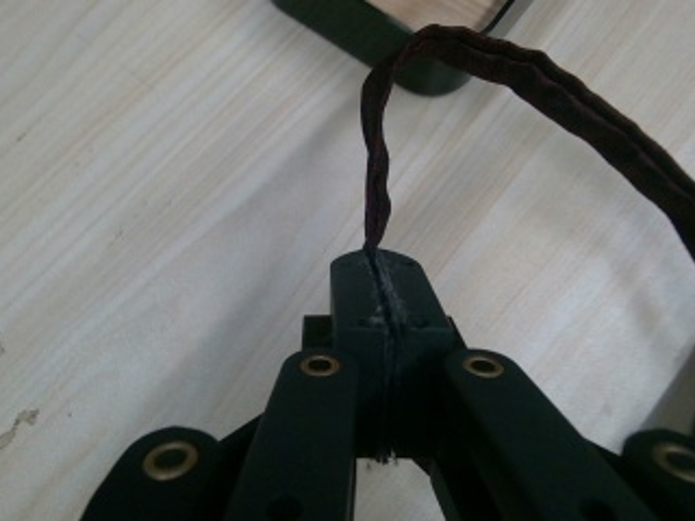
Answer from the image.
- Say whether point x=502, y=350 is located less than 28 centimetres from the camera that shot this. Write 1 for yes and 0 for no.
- 1
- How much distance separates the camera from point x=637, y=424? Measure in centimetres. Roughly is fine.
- I'd estimate 15 centimetres.
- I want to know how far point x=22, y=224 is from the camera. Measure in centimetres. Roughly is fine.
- I'd say 17 centimetres.
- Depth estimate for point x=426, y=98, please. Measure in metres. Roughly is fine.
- 0.18 metres or so.
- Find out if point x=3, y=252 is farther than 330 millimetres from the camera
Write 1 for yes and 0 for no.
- 0
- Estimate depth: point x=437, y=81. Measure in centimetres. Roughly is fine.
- It's roughly 17 centimetres from the lens.
